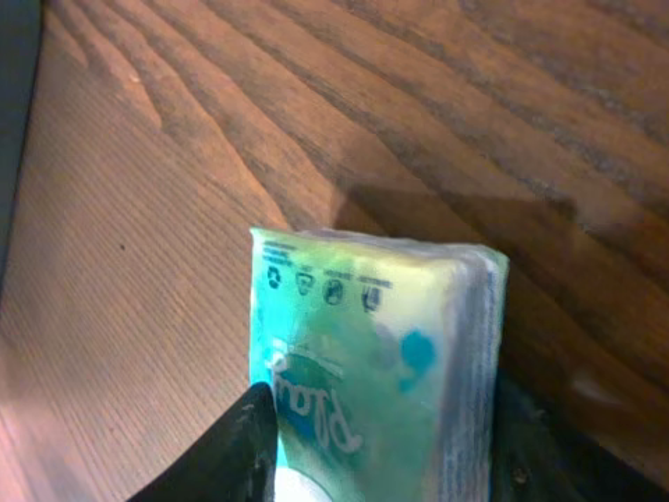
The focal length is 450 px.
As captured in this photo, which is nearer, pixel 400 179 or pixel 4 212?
pixel 400 179

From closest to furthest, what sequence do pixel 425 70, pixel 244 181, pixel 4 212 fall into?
1. pixel 425 70
2. pixel 244 181
3. pixel 4 212

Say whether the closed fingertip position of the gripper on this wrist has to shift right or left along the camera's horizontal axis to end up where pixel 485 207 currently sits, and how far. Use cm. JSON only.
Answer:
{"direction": "right", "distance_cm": 2.4}

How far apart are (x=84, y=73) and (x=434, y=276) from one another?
193 millimetres

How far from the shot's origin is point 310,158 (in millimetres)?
123

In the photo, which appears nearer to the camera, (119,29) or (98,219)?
(119,29)

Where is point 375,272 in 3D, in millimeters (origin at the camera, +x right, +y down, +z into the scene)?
(7, 4, 75)

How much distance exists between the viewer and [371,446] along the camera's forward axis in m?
0.078

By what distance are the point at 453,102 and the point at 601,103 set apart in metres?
0.029

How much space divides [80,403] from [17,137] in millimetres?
138

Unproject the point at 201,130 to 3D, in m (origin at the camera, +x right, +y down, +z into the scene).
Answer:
(-0.043, -0.040, 0.152)

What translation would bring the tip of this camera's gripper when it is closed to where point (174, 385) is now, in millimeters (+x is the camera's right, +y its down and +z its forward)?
(-68, 17, 83)

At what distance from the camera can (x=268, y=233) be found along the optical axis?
3.73 inches

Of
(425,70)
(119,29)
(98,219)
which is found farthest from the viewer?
(98,219)

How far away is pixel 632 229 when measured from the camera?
0.251ft

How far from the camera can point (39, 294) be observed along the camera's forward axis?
25.3 cm

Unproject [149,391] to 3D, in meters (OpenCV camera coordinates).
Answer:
(-0.074, 0.057, 0.190)

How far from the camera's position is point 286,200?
0.130m

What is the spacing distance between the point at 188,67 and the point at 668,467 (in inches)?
6.53

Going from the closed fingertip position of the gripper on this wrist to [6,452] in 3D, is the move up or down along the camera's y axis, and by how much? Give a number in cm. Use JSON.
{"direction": "down", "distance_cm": 9.8}

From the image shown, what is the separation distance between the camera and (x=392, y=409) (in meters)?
0.075

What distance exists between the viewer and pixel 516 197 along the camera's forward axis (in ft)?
0.292

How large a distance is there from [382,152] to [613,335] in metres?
0.063

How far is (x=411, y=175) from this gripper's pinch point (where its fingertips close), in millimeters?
54

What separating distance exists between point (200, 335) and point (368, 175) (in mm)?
90

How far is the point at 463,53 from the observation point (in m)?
0.093
